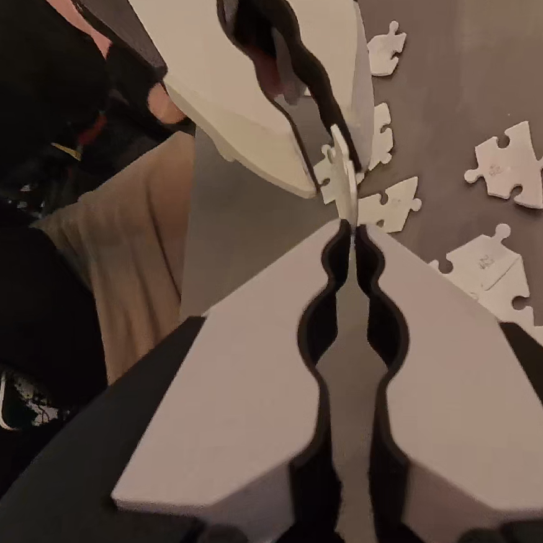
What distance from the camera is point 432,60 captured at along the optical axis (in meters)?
0.24

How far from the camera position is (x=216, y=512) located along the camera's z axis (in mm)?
65

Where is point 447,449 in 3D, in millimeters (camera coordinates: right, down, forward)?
(26, 25, 68)

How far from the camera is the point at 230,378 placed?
0.08 m

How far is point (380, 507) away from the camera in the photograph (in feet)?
0.25

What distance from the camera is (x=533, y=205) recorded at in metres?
0.18

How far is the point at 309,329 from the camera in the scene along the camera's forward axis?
3.84 inches

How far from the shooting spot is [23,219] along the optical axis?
547 mm

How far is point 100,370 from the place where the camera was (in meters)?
0.40

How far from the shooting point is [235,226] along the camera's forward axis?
31.9 cm
